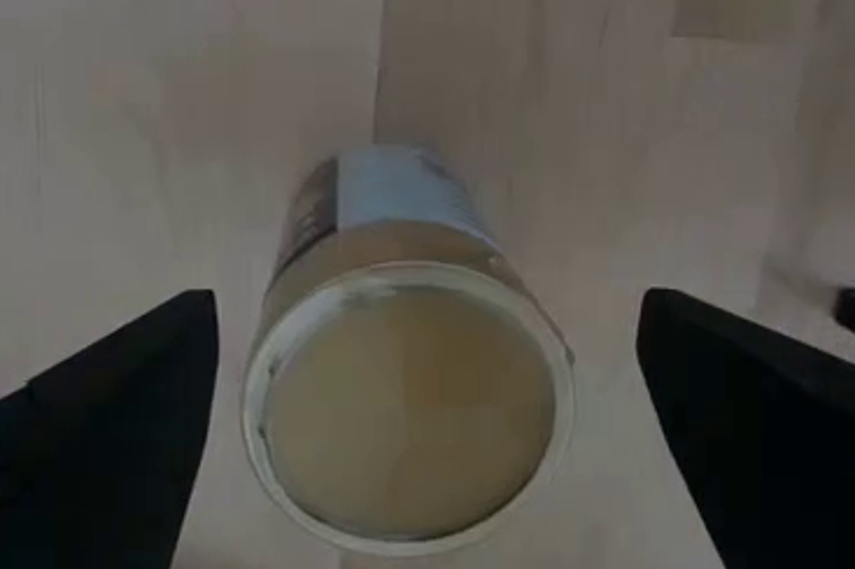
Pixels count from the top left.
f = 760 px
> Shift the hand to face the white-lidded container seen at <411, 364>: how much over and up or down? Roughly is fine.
left 1 mm / down 17 mm
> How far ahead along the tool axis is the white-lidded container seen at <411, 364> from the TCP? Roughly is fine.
13 mm
